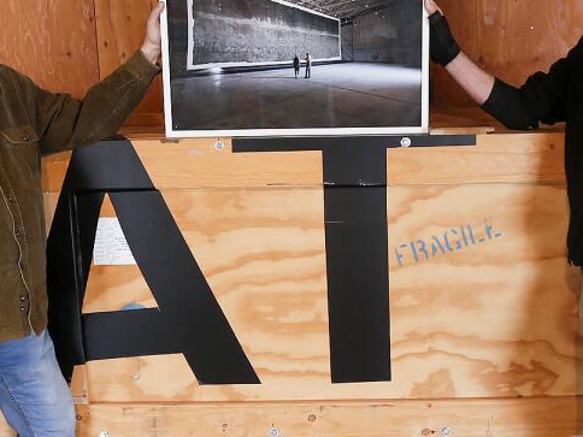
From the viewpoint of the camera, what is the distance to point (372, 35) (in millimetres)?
2298

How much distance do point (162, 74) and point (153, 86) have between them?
0.60 meters

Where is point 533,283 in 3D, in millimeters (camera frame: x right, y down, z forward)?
(699, 187, 2352)

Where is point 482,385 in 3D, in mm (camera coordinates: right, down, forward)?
(572, 499, 2439)

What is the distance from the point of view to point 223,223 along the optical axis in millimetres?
2348

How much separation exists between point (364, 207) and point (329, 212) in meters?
0.10

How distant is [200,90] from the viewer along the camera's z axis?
2.32 meters

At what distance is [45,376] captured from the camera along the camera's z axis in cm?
226

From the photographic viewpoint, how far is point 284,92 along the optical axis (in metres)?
2.34

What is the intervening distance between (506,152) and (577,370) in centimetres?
71

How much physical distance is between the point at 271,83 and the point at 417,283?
2.34ft

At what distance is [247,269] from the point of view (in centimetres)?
237

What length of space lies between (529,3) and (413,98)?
785 millimetres

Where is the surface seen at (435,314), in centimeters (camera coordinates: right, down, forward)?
(42, 28, 239)

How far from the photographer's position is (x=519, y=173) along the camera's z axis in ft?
7.46

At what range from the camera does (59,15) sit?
2864mm

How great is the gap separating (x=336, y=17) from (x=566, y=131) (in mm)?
711

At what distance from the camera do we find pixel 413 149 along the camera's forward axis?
7.47ft
